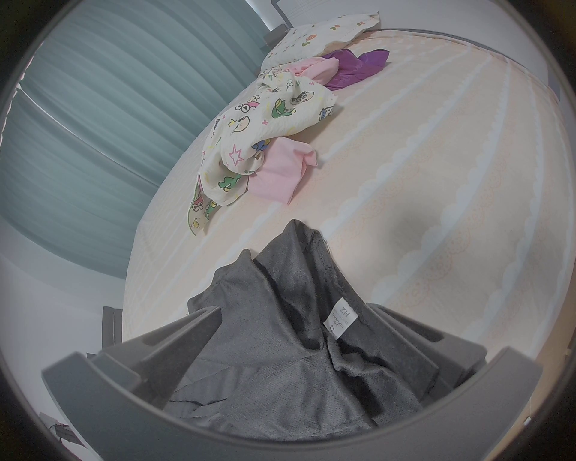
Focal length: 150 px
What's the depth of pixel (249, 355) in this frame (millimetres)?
approx. 120 mm
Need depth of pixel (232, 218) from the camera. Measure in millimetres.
approx. 241 mm
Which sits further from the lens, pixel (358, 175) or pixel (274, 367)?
pixel (358, 175)
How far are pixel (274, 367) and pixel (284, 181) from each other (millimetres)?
approx. 198 mm
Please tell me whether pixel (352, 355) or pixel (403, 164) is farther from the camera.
pixel (403, 164)
